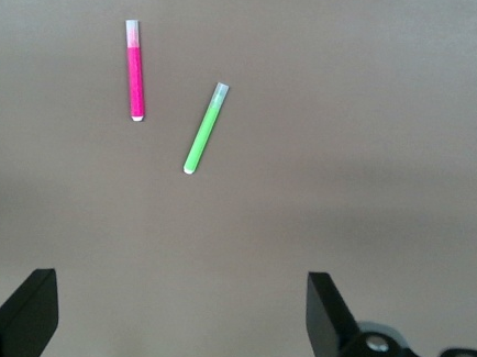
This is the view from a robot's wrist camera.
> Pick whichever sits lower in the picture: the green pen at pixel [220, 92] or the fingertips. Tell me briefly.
In the picture, the fingertips appear lower than the green pen at pixel [220, 92].
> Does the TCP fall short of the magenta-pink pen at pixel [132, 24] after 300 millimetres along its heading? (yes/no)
yes
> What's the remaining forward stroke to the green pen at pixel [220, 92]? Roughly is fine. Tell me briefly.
416 millimetres more.
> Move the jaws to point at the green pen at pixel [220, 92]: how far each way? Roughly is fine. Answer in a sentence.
The offset is 22 millimetres right and 59 millimetres up.
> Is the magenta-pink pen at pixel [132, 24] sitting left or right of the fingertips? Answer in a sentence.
For the magenta-pink pen at pixel [132, 24], it's left.
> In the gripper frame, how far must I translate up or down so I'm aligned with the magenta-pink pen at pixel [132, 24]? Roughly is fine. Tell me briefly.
Estimate: 148 millimetres up.
